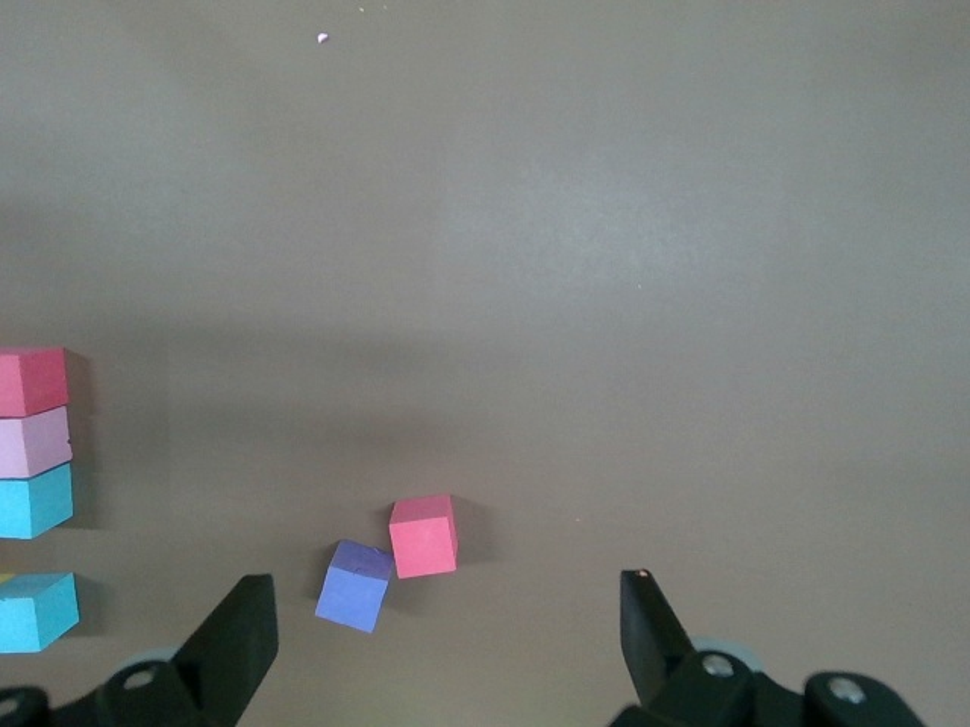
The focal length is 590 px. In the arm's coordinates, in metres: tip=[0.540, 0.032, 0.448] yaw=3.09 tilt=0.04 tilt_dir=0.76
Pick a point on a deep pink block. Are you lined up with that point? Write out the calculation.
Deep pink block: at (422, 521)
Spot straight below the gripper: (486, 360)
Gap right in the image ≈ -0.063 m
Gap up in the image ≈ -0.151 m
Image right, in the arm's axes = (cos(yaw), sin(yaw)) = (cos(3.09), sin(3.09)) = (-0.999, 0.052)
Image up, in the arm's axes = (-sin(yaw), cos(yaw)) = (-0.052, -0.999)
Move = gap right * image right + gap up * image up = -0.063 * (-0.999, 0.052) + (-0.151) * (-0.052, -0.999) = (0.071, 0.148) m
Goal = tip + move = (0.540, 0.032) + (0.071, 0.148) = (0.611, 0.180) m
Distance to move = sqrt(0.071^2 + 0.148^2) = 0.164 m
Lined up (within 0.02 m)? 0.164 >= 0.02, so no
